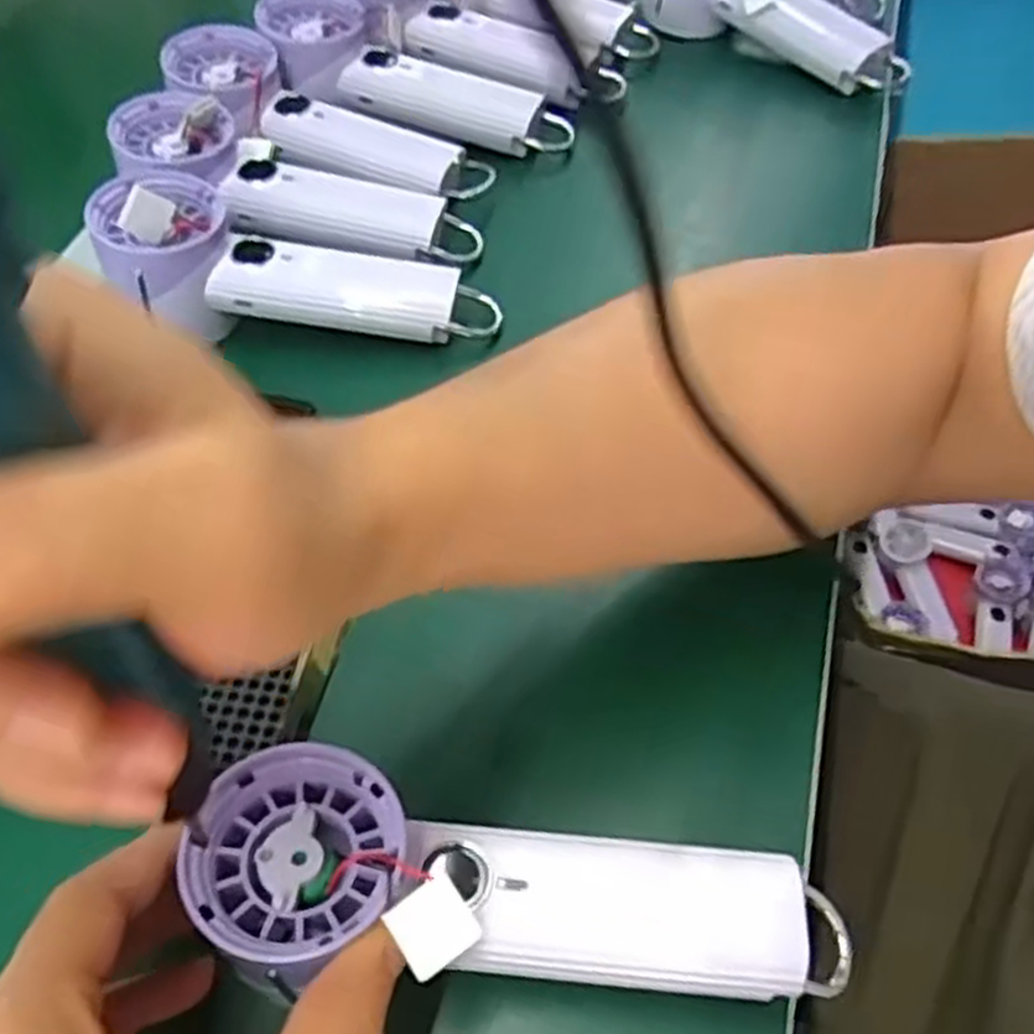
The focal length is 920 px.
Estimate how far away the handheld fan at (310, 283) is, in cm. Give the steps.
Opposite edges: (86, 207), (491, 344)
Actual span ≈ 21.1 cm
Apparent span = √((491 − 86)² + (344 − 207)²) = 428 px
Depth = focal length × actual span ÷ apparent span = 920 × 21.1 ÷ 428 = 45.4 cm
